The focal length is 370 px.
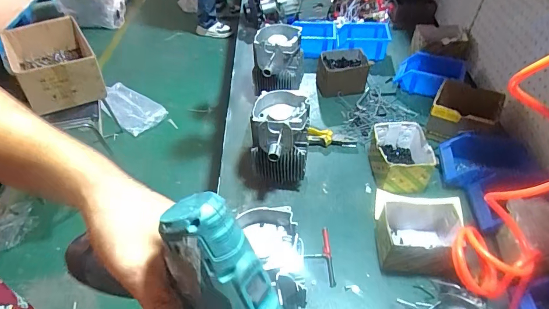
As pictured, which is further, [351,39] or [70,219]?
[70,219]

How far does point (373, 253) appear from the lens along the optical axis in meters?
0.79

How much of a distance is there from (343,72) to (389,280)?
2.013ft

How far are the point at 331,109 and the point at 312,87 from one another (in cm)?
12.0

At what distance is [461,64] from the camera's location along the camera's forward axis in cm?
111.3

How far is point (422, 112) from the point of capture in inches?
42.14

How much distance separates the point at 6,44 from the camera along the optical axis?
156.9cm

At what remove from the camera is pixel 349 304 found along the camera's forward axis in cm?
70.7

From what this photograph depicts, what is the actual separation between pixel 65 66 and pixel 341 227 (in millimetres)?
1221

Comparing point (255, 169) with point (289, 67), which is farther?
point (289, 67)

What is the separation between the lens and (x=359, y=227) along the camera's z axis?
0.84 m

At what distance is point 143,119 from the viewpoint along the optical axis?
2.15m

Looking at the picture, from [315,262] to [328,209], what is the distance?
6.35 inches

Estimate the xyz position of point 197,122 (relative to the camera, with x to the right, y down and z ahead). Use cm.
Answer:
(-44.6, -18.5, 214.0)

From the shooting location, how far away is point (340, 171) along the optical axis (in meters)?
0.95

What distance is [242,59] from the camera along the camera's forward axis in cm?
133.6

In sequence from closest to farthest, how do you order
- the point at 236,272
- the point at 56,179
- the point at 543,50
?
the point at 236,272
the point at 56,179
the point at 543,50

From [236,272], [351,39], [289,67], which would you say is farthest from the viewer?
[351,39]

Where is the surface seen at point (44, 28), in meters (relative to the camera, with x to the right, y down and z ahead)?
(-0.973, -0.533, 1.572)

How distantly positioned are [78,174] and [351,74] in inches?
37.36

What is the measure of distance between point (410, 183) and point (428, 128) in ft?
0.73

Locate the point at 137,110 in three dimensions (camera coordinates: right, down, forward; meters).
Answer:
(-0.804, -0.257, 2.178)

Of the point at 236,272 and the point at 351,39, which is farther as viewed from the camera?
the point at 351,39
